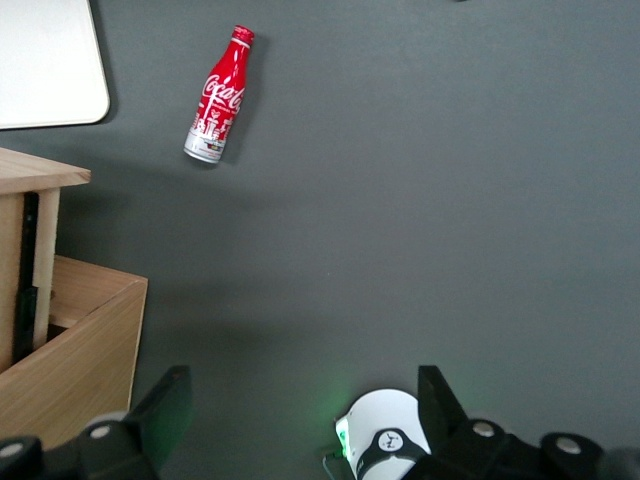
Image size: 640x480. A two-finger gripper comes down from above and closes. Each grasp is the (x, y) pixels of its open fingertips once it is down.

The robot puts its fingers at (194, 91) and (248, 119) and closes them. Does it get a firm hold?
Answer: Yes

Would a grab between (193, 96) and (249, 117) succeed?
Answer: Yes

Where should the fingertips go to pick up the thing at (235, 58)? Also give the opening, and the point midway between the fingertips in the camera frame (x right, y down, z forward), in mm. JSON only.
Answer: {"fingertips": [[201, 86], [248, 108]], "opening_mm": 72, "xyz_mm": [-143, -206, 552]}

